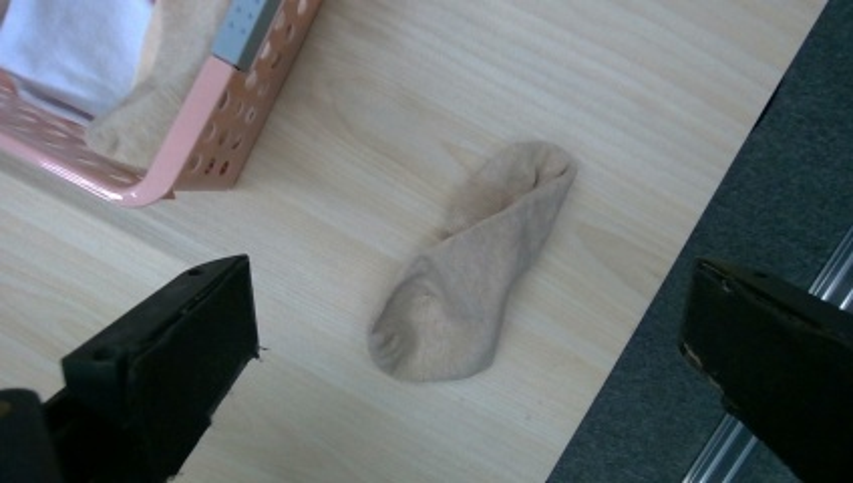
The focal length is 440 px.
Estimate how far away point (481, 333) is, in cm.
23.0
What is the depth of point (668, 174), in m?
0.238
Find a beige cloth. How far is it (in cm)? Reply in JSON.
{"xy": [125, 133], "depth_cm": 17.6}
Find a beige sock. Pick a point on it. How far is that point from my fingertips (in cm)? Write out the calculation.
Where the fingertips would meet: at (460, 274), depth: about 11.2 cm
Beige sock: at (437, 327), depth: about 24.3 cm
Ahead = object depth - fingertip depth = 24.3 - 11.2 = 13.1 cm
Right of the fingertips: about -0.2 cm
Down from the fingertips: about 3.9 cm
Straight-line distance = sqrt(ahead^2 + right^2 + down^2) = sqrt(13.1^2 + (-0.2)^2 + 3.9^2) = 13.7 cm
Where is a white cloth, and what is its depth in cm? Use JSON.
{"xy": [69, 39], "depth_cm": 21.1}
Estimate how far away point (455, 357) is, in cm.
24.4
